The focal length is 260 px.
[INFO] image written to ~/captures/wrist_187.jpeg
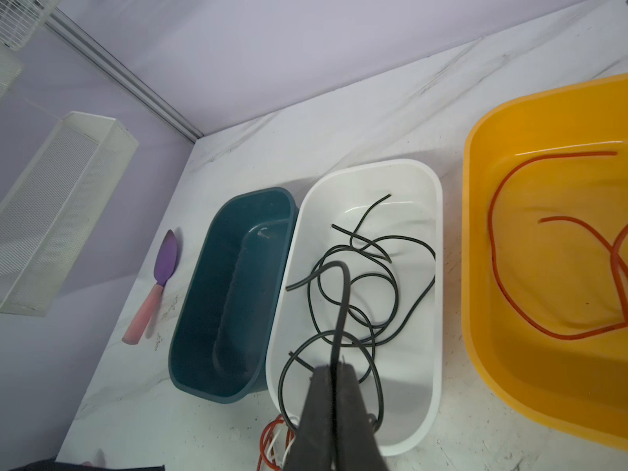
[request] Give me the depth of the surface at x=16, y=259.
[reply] 494 mm
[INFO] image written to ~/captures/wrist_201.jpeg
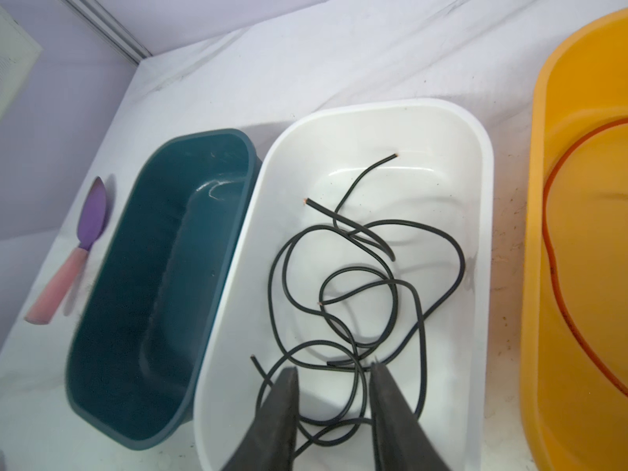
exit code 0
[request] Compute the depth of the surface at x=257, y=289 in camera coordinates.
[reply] 216 mm
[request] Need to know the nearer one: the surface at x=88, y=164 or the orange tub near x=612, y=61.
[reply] the orange tub near x=612, y=61
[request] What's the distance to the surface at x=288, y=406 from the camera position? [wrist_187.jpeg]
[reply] 244 mm
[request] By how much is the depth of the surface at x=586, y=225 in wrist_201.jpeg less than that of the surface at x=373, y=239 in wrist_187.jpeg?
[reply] 167 mm
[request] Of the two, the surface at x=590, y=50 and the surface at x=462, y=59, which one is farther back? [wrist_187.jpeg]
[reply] the surface at x=462, y=59
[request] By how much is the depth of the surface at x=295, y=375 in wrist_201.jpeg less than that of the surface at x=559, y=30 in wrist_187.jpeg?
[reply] 206 mm
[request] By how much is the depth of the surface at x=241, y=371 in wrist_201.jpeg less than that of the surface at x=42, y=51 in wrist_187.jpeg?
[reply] 331 mm
